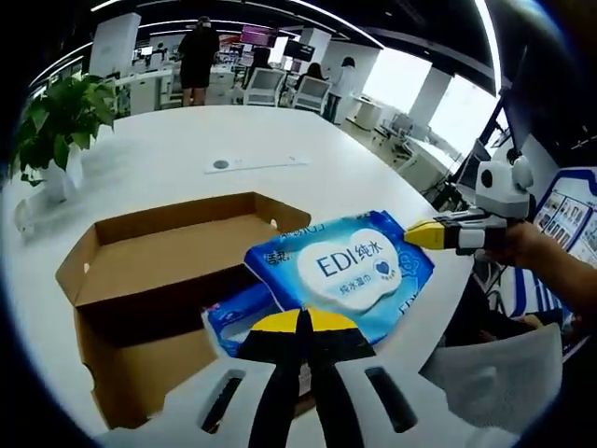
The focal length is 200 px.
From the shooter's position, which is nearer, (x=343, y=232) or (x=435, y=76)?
(x=343, y=232)

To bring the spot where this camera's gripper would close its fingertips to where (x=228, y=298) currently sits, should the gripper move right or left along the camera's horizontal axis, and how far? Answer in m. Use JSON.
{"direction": "left", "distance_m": 0.085}

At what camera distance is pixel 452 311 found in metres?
0.336

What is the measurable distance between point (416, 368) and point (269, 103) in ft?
9.597

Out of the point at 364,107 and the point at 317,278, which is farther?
the point at 364,107

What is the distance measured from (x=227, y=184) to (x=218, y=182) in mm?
20

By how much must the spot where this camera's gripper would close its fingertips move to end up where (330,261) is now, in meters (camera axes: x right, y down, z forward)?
(0.023, -0.019, 0.032)

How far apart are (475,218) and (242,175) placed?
1.509 feet

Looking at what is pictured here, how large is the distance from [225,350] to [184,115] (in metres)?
0.861

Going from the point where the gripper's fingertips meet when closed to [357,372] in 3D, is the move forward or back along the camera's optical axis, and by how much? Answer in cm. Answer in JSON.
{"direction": "back", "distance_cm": 7.5}

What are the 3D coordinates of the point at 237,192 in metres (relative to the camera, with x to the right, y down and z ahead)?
(-0.144, -0.063, 0.398)

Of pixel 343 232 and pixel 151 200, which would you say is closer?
pixel 343 232

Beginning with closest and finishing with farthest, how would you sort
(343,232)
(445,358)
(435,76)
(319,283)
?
(319,283) < (343,232) < (445,358) < (435,76)

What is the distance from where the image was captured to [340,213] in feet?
1.487

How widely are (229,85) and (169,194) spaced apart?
9.535ft

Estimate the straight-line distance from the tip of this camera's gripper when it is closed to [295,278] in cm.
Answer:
1.9

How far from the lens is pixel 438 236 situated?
0.177 m

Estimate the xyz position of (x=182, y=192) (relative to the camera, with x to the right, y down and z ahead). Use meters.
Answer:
(-0.254, -0.061, 0.348)

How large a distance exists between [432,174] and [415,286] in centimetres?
284.0

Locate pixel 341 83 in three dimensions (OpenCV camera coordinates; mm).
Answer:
(665, -2530, 2908)

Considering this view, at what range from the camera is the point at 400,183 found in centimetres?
71.3

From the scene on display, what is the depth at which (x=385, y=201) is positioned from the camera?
56.6 centimetres

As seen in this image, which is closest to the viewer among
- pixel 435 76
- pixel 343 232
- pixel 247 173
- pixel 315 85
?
pixel 343 232

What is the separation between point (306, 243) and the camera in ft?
0.542

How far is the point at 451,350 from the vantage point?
0.762 feet

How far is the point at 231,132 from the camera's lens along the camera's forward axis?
0.595 meters

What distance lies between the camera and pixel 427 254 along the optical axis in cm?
45.0
